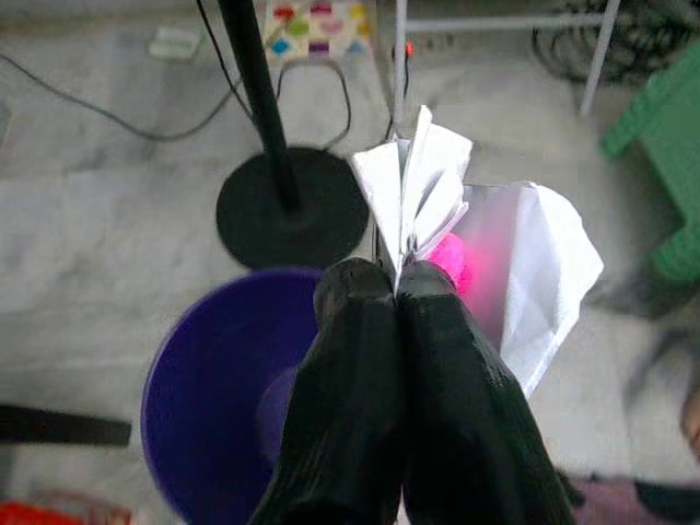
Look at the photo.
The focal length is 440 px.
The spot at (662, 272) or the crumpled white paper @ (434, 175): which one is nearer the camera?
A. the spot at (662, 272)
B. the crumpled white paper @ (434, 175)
B
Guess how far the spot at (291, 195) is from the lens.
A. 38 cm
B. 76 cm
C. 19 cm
B
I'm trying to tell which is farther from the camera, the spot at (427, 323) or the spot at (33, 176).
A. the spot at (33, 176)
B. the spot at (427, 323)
A
